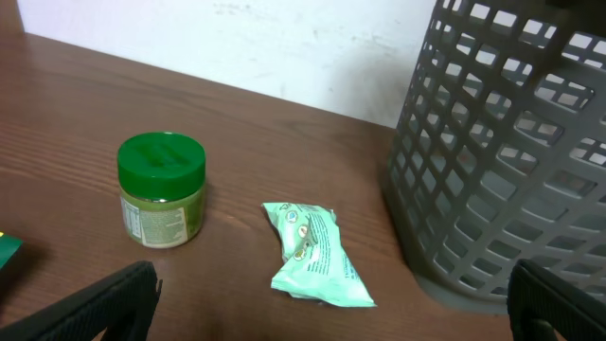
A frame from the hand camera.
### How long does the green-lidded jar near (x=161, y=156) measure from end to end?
9.9 cm

